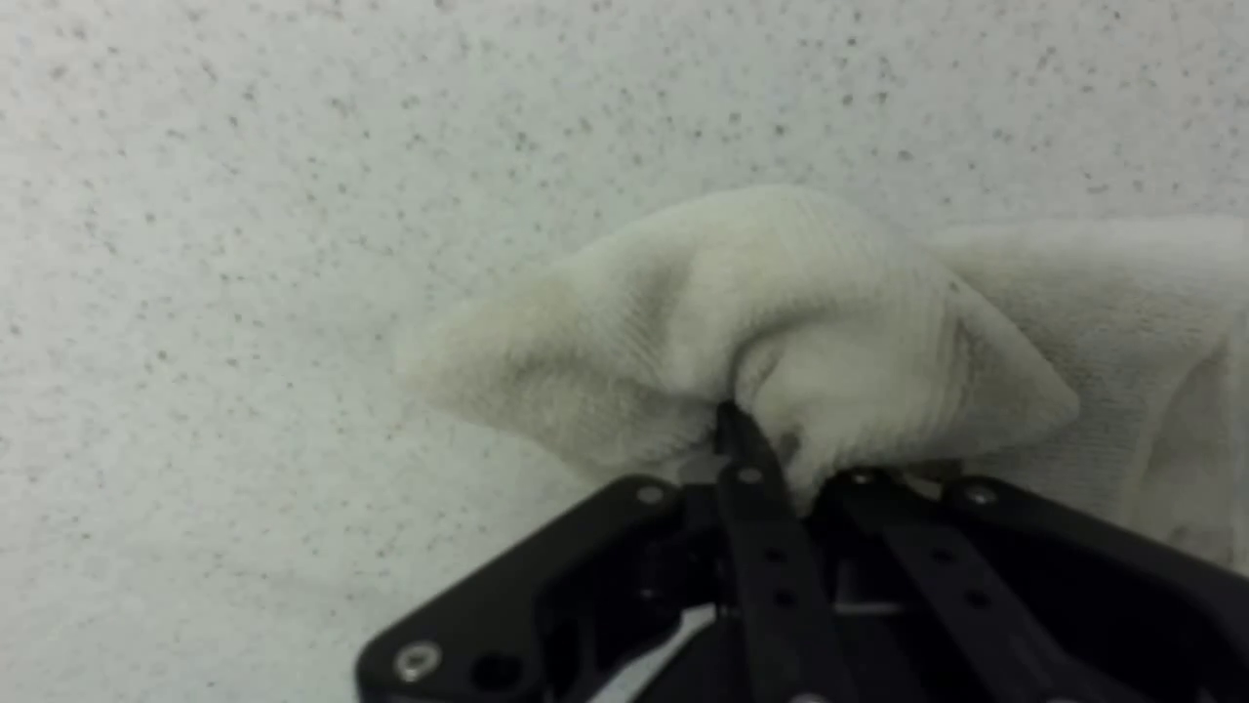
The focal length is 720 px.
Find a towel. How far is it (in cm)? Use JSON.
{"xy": [1021, 350], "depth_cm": 14.2}
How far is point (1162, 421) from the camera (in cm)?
16.2
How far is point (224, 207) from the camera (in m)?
0.16
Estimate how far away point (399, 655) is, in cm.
8.6
